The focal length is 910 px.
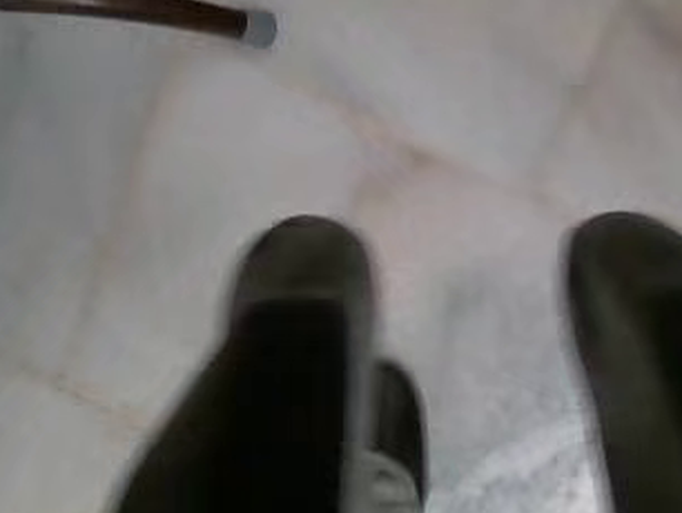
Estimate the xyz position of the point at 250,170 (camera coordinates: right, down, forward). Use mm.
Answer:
(-64, -62, 653)

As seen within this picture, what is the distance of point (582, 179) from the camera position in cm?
64.6

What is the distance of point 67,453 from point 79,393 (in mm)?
42

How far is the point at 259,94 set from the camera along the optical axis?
0.65m

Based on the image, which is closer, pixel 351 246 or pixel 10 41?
pixel 351 246

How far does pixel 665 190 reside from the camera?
644 millimetres

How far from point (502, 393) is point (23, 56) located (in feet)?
1.38

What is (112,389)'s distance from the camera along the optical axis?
25.72 inches

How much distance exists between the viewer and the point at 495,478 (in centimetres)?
65.3

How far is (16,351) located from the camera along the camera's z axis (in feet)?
2.17

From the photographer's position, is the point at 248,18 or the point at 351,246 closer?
the point at 351,246

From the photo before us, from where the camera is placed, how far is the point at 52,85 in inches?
25.92

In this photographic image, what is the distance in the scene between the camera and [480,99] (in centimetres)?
64.6

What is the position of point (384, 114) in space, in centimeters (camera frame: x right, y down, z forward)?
(3.2, -10.3, 64.9)

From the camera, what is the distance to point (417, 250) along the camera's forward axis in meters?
0.65

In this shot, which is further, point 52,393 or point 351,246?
point 52,393

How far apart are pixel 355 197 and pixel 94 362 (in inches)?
8.48

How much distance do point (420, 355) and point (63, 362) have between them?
25.0 centimetres

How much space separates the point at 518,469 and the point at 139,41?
1.347 ft

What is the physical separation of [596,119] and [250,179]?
255mm

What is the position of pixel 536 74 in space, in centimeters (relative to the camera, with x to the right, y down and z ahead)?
(14.3, -13.3, 64.4)
